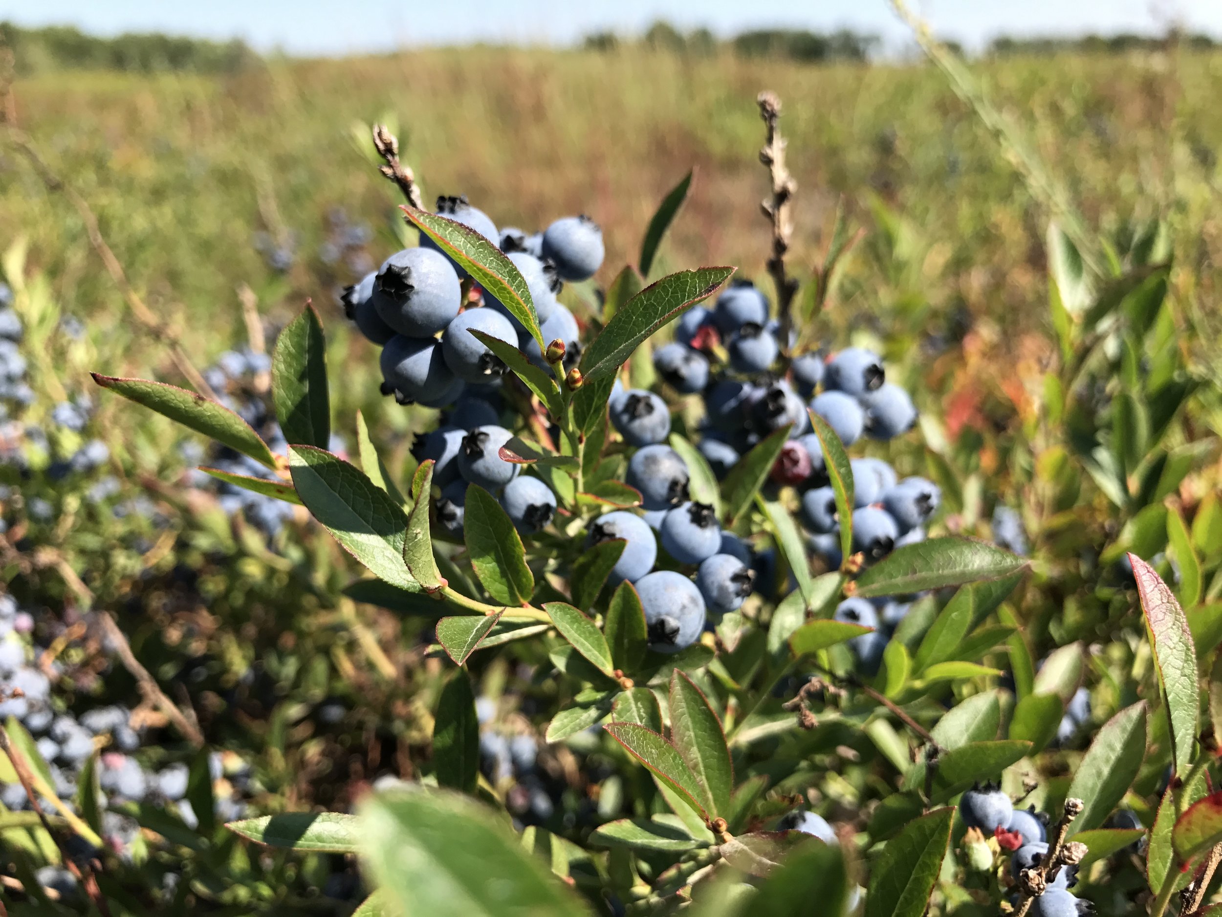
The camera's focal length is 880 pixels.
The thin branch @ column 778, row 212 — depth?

~13.0 cm.

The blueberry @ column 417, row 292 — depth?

~9.5 cm.

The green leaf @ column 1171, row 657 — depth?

~8.8 cm.

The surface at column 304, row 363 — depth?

~10.8 cm.

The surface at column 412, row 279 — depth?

~9.4 cm.

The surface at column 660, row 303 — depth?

~8.7 cm.

